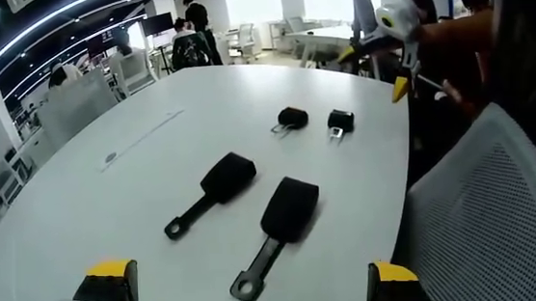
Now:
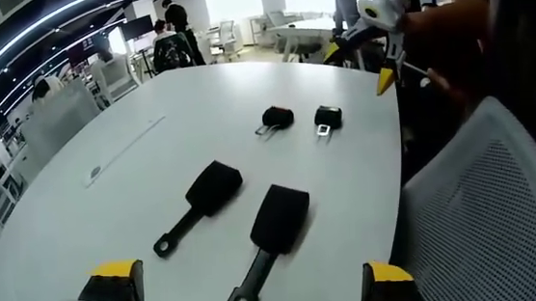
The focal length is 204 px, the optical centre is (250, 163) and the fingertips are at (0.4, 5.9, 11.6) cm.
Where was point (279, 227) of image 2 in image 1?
[288, 217]
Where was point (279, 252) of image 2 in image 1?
[286, 240]
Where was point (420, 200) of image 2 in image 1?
[424, 202]
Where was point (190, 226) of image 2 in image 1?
[202, 211]
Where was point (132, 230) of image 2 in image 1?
[144, 213]
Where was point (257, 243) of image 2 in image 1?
[266, 231]
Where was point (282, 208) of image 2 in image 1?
[293, 200]
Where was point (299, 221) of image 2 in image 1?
[308, 212]
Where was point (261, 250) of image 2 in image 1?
[270, 238]
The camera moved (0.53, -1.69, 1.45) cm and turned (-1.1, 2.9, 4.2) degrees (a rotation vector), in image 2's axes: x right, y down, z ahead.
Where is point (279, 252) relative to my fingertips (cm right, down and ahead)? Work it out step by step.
In image 1: (286, 240)
Lens distortion: too large to triangulate
Depth ≈ 20.4 cm
Right of the camera ≈ 3.1 cm
Down from the camera ≈ 9.6 cm
Offset = (right, down, depth) − fingertips = (3.1, 9.6, 20.4) − (0.4, 5.9, 11.6) = (2.7, 3.7, 8.8) cm
Between the fingers? no
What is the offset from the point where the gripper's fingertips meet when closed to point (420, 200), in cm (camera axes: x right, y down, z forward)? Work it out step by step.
In image 1: (424, 202)
Lens distortion: too large to triangulate
Depth ≈ 19.3 cm
Right of the camera ≈ 22.0 cm
Down from the camera ≈ 4.7 cm
Offset = (right, down, depth) − fingertips = (22.0, 4.7, 19.3) − (0.4, 5.9, 11.6) = (21.6, -1.2, 7.7) cm
Between the fingers? no
